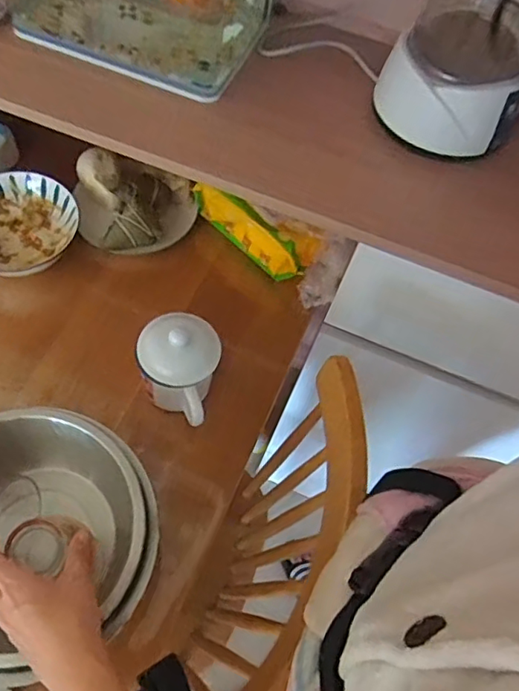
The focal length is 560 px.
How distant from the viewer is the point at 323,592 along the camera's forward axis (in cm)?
41.9

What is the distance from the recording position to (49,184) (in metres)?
0.788

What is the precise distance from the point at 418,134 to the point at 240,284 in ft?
1.042

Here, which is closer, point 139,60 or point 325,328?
point 139,60

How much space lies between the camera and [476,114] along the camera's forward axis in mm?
655

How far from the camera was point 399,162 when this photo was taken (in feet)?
2.251

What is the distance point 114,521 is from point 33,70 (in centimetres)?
56.6

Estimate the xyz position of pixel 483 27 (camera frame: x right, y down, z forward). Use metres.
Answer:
(0.243, -0.348, 0.678)

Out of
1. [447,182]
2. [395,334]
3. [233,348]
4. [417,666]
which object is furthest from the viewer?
[233,348]

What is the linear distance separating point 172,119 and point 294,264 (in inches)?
9.20

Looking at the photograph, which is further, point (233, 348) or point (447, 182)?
point (233, 348)

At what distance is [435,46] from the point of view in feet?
2.350

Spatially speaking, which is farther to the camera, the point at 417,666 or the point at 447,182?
the point at 447,182

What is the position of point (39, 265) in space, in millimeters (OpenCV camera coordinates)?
(-312, -107, 763)

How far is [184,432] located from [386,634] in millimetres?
414

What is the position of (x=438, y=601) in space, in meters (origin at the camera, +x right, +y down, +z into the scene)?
(0.087, 0.129, 0.281)

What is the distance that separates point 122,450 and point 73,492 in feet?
0.334

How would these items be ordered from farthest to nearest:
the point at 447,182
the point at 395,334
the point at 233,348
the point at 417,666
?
the point at 233,348, the point at 395,334, the point at 447,182, the point at 417,666

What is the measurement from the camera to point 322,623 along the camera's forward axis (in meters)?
0.411

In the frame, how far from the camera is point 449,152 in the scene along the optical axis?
68.9 centimetres

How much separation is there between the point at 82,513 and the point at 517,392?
575mm

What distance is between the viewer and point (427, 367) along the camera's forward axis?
2.602 feet

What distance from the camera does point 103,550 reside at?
2.005 ft
